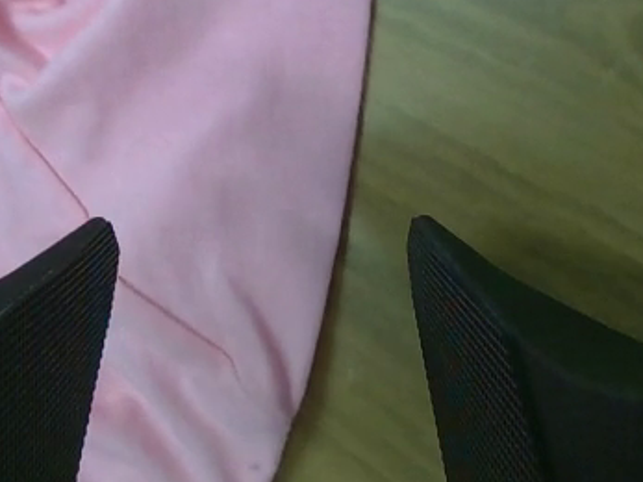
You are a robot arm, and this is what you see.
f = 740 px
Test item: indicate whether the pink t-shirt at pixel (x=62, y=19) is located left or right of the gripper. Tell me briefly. The pink t-shirt? left.
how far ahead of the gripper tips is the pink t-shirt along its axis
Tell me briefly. About 8.9cm.
